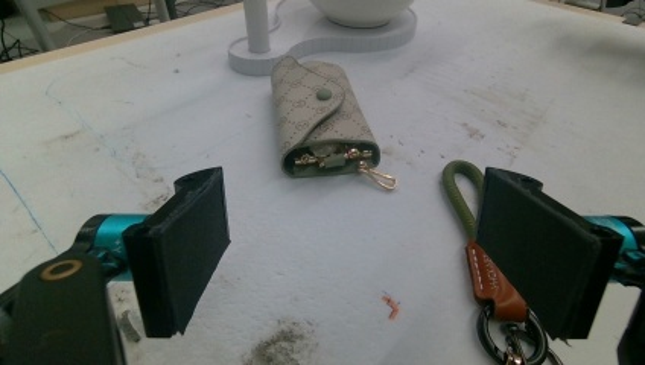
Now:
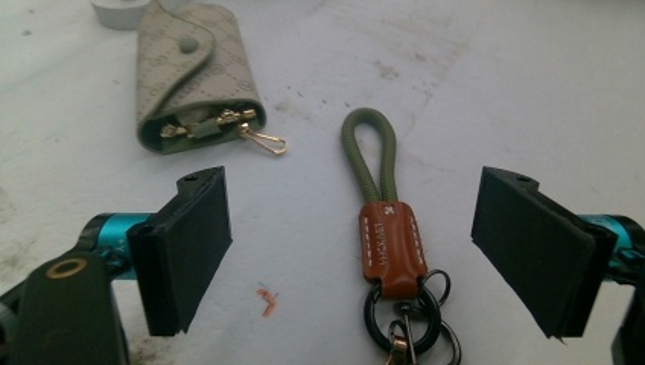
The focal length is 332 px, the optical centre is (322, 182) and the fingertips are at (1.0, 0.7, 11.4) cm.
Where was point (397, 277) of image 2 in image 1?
[508, 299]
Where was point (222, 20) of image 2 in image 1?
[340, 76]
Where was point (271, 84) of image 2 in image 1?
[376, 132]
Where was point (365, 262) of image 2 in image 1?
[476, 285]
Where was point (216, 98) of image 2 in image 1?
[347, 137]
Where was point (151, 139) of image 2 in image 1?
[288, 164]
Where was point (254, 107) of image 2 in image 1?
[373, 148]
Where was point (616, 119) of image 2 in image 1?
out of view
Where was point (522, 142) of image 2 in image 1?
[602, 205]
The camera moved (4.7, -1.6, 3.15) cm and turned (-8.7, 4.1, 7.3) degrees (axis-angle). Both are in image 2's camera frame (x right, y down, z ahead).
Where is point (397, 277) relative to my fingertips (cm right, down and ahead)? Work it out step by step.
In image 1: (508, 299)
Lens distortion: small
With the camera's turn undone = (508, 299) rotated by (8.7, -4.1, -7.3) degrees = (481, 221)
Disparity in x = 481 - 397 = 84 px
Pixels from centre = 481 - 322 = 159 px
Depth = (focal length * move right - pixels from centre * move ahead) / disparity = (332 * 4.7 - 159 * 3.15) / 84 = (1560.4 - 500.85) / 84 = 1059.55 / 84 = 12.6 cm
Right of the camera = (x - centre x) * depth / focal length = (397 - 322) * 12.6 / 332 = 2.8 cm
Down from the camera = (y - centre y) * depth / focal length = (277 - 182) * 12.6 / 332 = 3.6 cm
From the fingertips = (right, down, depth) - fingertips = (2.8, 3.6, 12.6) - (1.0, 0.7, 11.4) = (1.8, 2.9, 1.2) cm
Would the fingertips close on that exact spot? no
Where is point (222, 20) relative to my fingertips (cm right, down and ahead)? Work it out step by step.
In image 1: (340, 76)
Lens distortion: small
With the camera's turn undone = (340, 76) rotated by (8.7, -4.1, -7.3) degrees = (299, 17)
Disparity in x = 299 - 222 = 77 px
Pixels from centre = 299 - 322 = -23 px
Depth = (focal length * move right - pixels from centre * move ahead) / disparity = (332 * 4.7 - (-23) * 3.15) / 77 = (1560.4 - (-72.45)) / 77 = 1632.85 / 77 = 21.2 cm
Right of the camera: about -6.4 cm
Down from the camera: about -10.5 cm
From the fingertips = (right, down, depth) - fingertips = (-6.4, -10.5, 21.2) - (1.0, 0.7, 11.4) = (-7.4, -11.2, 9.8) cm
Would the fingertips close on that exact spot? no
